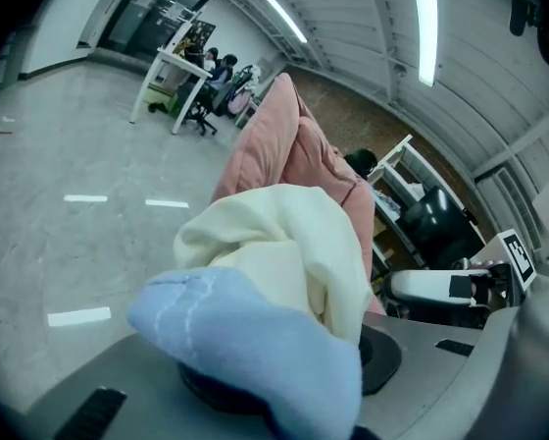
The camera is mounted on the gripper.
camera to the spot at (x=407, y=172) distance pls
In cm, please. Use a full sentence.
The spot at (x=407, y=172) lies at roughly 188.2 cm from the camera.

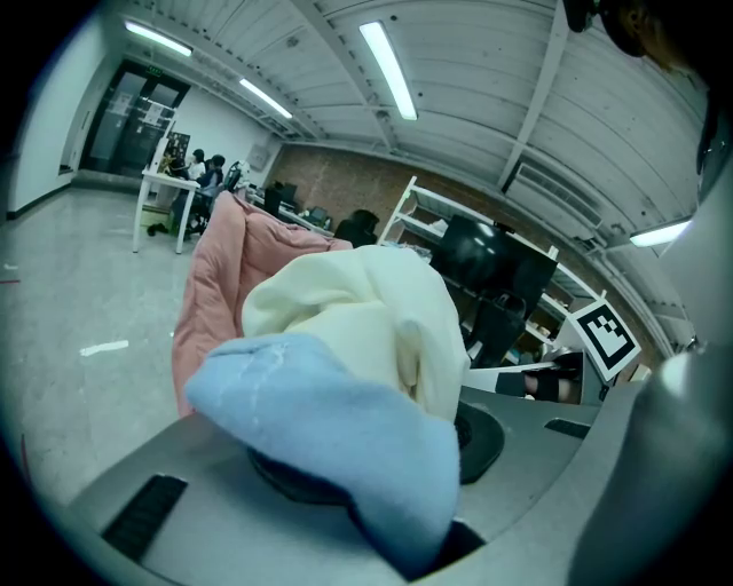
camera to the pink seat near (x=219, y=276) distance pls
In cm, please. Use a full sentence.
The pink seat near (x=219, y=276) lies at roughly 39.2 cm from the camera.

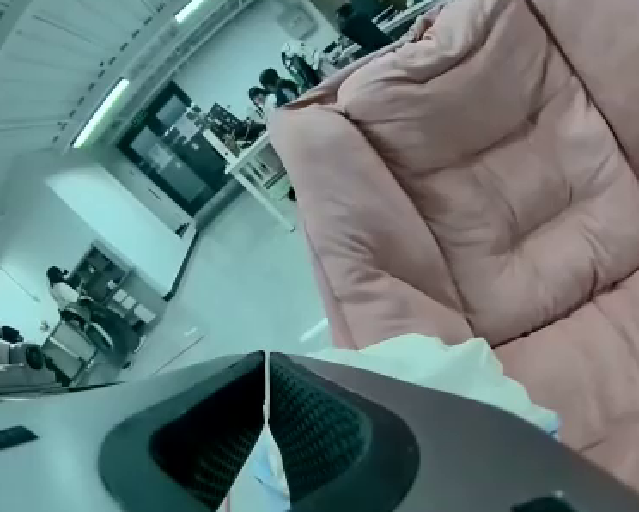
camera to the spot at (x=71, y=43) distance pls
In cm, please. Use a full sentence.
The spot at (x=71, y=43) lies at roughly 135.9 cm from the camera.

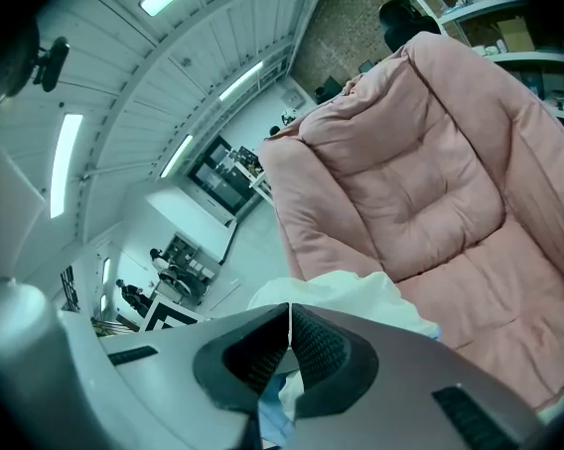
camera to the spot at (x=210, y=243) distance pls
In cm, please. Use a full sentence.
The spot at (x=210, y=243) lies at roughly 347.4 cm from the camera.

